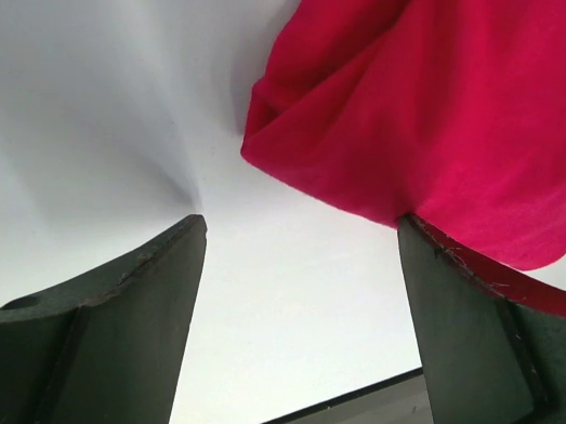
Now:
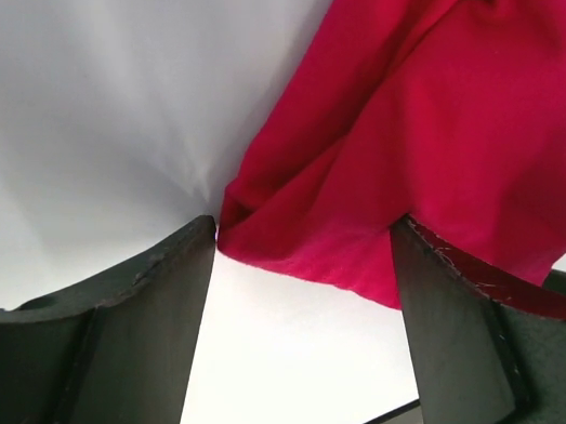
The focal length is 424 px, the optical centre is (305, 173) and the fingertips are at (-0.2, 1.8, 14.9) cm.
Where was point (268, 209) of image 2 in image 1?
[296, 112]
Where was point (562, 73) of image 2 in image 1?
out of view
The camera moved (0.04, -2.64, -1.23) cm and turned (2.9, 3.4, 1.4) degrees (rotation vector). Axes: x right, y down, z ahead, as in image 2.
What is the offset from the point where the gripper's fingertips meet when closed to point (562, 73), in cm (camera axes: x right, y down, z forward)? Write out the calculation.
Same point in image 1: out of view, so can't triangulate
Depth by eye ≈ 13.7 cm
Right of the camera = (x - centre x) × depth / focal length = (562 - 305) × 13.7 / 424 = 8.3 cm
Down from the camera = (y - centre y) × depth / focal length = (73 - 173) × 13.7 / 424 = -3.2 cm
From the fingertips = (right, down, depth) - fingertips = (8.3, -3.2, 13.7) - (-0.2, 1.8, 14.9) = (8.5, -5.0, -1.2) cm
Is that point where the fingertips would close? no
